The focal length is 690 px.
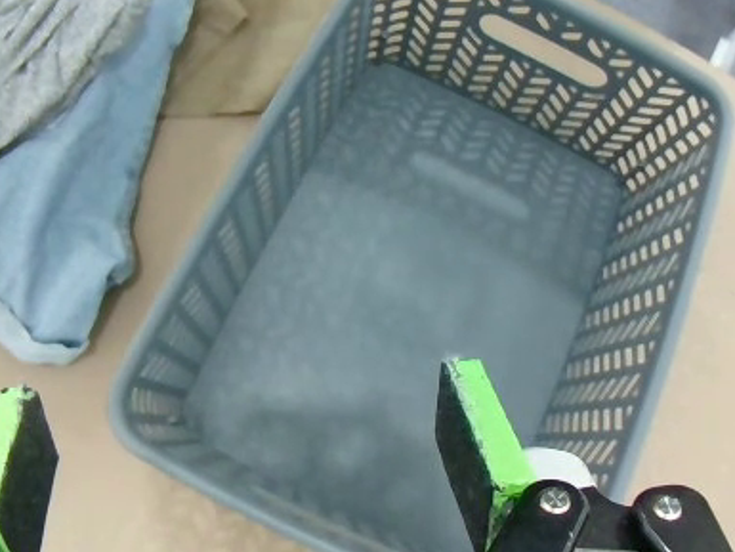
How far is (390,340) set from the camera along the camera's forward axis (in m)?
0.413

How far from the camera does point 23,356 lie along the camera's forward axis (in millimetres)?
363

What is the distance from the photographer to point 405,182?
43.2cm

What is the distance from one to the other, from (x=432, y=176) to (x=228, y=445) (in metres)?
0.207

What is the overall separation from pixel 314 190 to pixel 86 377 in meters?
0.190

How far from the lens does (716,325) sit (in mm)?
408

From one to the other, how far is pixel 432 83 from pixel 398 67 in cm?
2.5

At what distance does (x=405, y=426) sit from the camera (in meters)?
0.394

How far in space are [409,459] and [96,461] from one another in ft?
0.637

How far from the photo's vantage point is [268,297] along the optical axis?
416mm

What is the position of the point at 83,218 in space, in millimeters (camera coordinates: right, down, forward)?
(-168, -31, 385)

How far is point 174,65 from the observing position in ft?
1.387

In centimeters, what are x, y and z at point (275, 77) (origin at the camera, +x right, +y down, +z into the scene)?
(-6.0, -12.7, 43.1)

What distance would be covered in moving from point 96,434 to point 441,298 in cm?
23.3

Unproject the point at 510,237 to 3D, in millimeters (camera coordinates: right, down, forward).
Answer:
(88, -23, 422)

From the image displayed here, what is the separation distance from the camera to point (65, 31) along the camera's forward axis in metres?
0.363

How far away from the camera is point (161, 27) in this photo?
1.291 ft

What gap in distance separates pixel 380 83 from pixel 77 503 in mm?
338
